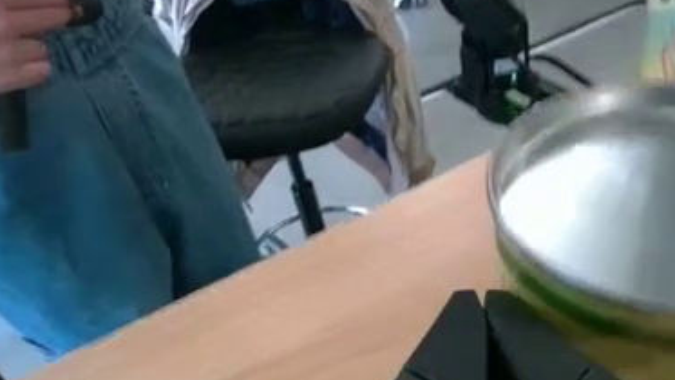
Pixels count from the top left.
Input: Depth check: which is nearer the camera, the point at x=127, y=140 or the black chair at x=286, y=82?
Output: point at x=127, y=140
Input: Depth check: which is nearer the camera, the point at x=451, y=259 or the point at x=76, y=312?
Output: point at x=451, y=259
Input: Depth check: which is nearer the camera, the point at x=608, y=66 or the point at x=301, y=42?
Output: point at x=301, y=42
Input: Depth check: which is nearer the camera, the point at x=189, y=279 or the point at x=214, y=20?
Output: point at x=189, y=279
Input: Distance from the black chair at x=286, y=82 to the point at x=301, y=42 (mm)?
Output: 173
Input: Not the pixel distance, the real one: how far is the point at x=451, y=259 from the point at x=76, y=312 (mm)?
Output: 678
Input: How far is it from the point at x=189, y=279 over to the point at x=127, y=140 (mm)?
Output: 251
